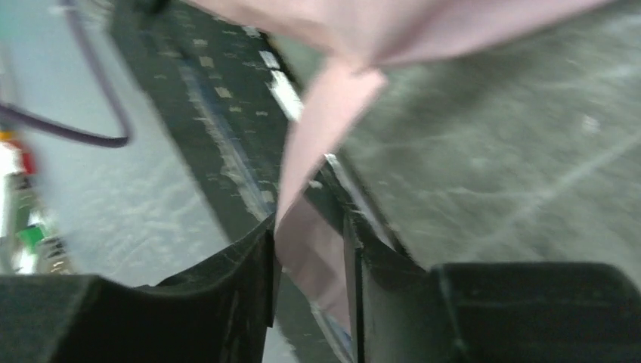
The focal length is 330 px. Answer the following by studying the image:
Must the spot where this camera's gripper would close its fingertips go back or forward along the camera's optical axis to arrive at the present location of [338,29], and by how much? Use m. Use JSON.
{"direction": "back", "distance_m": 0.022}

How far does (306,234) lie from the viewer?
5.60 inches

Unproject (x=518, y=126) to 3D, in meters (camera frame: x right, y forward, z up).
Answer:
(0.074, 0.125, 0.020)

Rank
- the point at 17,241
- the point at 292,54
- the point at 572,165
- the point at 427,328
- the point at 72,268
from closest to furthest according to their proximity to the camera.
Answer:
the point at 427,328
the point at 572,165
the point at 292,54
the point at 72,268
the point at 17,241

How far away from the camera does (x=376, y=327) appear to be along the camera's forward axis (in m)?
0.069

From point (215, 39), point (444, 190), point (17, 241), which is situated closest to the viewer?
point (444, 190)

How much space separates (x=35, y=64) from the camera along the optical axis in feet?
1.274

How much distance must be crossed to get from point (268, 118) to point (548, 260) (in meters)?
0.155

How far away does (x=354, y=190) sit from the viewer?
0.570 feet

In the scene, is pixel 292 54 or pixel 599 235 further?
pixel 292 54

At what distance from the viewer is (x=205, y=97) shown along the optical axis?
0.219 metres

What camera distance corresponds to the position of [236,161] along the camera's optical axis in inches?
8.52

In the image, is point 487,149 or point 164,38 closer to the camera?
point 487,149

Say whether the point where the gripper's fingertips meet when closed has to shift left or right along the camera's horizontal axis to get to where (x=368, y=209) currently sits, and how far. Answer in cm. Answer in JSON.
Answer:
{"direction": "right", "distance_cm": 2.8}

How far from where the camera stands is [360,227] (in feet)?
0.394

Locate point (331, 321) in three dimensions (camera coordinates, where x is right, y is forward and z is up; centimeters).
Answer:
(0.3, 19.8, -8.5)

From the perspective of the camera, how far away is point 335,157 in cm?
17.6

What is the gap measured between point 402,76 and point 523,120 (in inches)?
2.05

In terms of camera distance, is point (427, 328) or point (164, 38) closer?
point (427, 328)

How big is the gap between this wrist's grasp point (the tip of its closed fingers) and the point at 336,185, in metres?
0.035

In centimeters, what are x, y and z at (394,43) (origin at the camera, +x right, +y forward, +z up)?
(2.6, 12.3, 5.1)

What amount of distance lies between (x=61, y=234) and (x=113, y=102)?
0.336 metres

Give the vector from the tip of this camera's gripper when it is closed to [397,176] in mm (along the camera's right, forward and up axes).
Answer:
(40, 9, 20)

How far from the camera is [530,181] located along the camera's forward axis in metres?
0.127

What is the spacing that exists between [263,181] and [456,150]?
11.8 cm

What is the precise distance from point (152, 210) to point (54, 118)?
219 mm

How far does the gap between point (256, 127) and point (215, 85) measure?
1.66 inches
